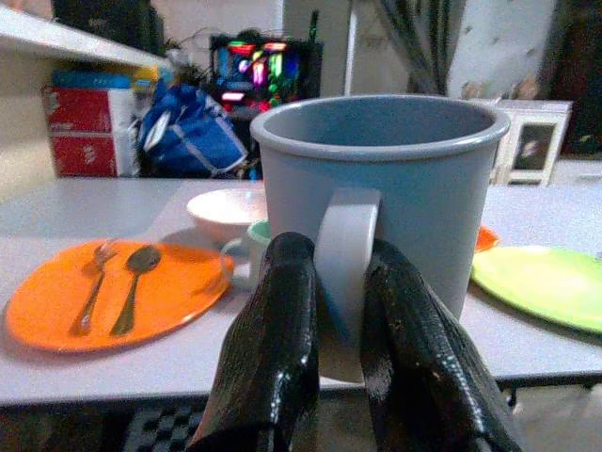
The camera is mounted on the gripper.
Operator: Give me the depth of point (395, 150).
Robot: roughly 9 centimeters
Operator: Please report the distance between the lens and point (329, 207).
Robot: roughly 9 centimeters
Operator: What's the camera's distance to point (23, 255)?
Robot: roughly 50 centimeters
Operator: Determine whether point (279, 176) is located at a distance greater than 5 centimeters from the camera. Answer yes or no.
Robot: yes
